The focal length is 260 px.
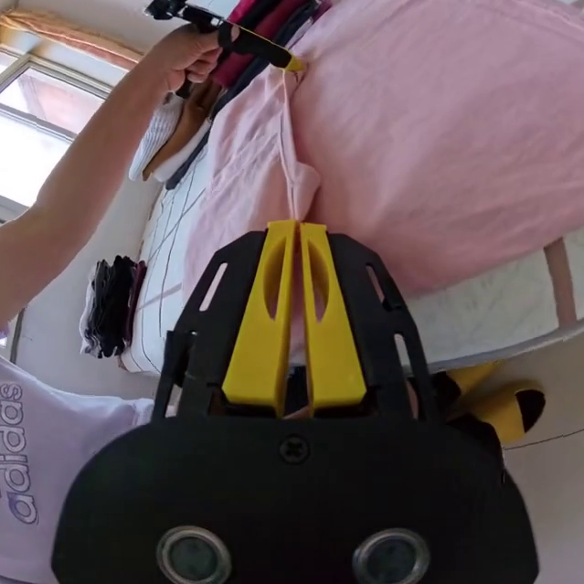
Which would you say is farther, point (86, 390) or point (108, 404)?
point (86, 390)

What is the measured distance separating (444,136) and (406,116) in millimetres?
37

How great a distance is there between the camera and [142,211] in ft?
4.229

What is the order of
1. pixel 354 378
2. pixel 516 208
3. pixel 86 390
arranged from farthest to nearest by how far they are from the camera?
pixel 86 390, pixel 516 208, pixel 354 378

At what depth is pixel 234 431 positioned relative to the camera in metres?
0.052

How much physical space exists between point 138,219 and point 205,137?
91.0cm

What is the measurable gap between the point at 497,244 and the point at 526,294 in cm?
4.4

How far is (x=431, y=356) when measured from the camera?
0.573 feet

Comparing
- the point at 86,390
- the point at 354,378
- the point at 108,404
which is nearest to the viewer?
the point at 354,378

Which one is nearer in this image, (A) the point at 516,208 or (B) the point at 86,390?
(A) the point at 516,208

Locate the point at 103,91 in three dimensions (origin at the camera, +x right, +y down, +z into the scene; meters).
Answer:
(-1.531, -1.511, 1.300)

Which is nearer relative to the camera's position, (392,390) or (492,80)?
(392,390)

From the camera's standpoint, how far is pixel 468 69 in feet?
0.316

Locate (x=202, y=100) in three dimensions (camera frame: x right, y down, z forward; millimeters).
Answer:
(-259, -526, 565)

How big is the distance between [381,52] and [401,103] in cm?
8.9

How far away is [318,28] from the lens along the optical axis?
294mm

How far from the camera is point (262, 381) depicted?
6.7 centimetres

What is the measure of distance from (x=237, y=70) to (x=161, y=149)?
345mm

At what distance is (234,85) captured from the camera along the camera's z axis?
468 millimetres

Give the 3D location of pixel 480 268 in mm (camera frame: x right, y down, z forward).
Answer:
(94, -9, 107)

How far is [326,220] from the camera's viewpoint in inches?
6.93

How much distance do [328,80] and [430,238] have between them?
0.221m

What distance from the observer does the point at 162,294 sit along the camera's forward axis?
492 mm
